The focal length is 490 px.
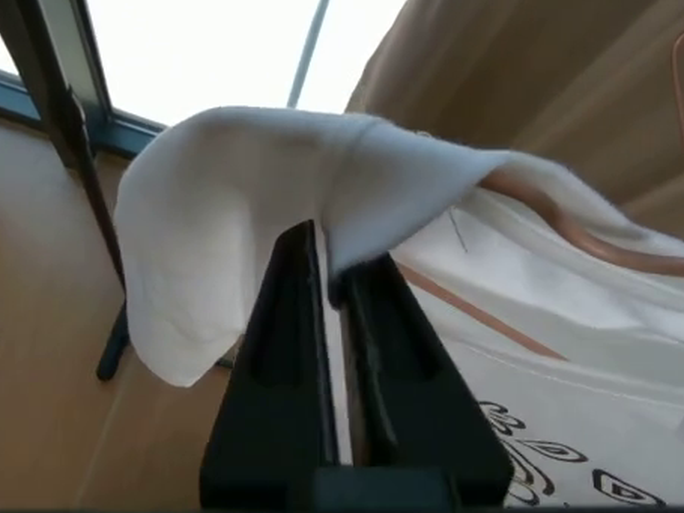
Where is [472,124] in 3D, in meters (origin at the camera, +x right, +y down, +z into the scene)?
(0.186, -0.191, 0.732)

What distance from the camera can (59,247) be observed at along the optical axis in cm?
122.2

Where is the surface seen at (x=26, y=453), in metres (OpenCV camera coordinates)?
(-0.714, 0.448, 1.036)

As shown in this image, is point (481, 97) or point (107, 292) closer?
point (481, 97)

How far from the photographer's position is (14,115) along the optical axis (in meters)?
1.248

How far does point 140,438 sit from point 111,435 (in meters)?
0.066

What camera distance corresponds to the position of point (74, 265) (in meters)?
1.219

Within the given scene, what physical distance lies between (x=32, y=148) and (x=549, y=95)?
1306 mm

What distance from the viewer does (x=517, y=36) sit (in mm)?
594

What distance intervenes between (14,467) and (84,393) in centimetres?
20.8

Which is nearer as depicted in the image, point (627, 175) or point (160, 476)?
point (627, 175)

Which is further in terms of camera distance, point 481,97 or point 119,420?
point 119,420

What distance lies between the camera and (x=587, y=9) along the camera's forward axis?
1.823 feet

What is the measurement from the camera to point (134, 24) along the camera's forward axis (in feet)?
3.456

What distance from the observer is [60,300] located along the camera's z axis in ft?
3.863

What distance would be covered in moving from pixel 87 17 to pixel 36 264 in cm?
61.8

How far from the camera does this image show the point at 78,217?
4.159 ft

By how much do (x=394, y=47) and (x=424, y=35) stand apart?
0.059 meters

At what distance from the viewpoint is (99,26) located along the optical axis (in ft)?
3.481

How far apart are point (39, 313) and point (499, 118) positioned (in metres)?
1.118

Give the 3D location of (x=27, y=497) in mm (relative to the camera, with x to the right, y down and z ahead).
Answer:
(-689, 530, 1004)
